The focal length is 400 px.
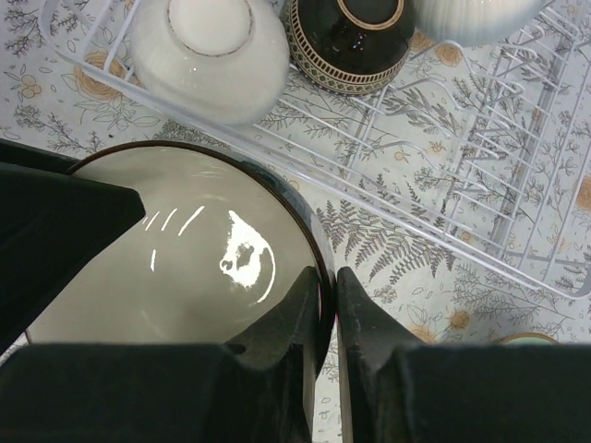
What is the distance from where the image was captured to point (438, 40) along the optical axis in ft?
1.063

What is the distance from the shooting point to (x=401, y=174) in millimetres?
380

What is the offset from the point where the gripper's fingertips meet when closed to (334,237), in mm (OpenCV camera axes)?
(24, -5, 218)

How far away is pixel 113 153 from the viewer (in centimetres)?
13.5

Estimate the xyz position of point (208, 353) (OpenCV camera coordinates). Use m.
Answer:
(-0.007, 0.011, 0.035)

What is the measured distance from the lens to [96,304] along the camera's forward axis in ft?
0.559

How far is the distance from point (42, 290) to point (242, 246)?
7.1 centimetres

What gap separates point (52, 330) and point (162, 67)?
185 millimetres

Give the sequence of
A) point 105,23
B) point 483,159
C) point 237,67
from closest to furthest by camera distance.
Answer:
point 237,67
point 105,23
point 483,159

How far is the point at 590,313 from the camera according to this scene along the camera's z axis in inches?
16.29

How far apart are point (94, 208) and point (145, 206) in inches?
1.10

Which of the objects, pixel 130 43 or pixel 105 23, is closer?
pixel 130 43

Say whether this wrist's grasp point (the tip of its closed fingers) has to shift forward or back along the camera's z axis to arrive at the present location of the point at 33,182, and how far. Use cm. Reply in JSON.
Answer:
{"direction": "back", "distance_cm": 2.9}

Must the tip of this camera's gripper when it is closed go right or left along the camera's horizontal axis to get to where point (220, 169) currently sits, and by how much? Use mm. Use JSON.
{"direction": "left", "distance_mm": 39}

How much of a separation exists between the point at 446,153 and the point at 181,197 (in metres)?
0.304

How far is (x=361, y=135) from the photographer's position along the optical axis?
1.230 feet

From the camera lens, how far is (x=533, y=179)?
0.407 metres

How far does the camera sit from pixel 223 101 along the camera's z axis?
285mm

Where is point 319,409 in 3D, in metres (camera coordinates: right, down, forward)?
(0.023, 0.170, 0.358)

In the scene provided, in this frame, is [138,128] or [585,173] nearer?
[138,128]

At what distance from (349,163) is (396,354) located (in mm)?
347

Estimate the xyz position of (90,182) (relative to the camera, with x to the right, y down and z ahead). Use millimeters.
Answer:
(-68, -13, 139)

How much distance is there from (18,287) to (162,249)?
2.28 inches

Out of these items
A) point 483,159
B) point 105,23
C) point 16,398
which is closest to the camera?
point 16,398

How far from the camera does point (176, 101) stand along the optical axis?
286 mm

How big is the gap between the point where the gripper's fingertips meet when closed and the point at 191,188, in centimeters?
6.3

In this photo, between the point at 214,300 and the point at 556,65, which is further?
the point at 556,65
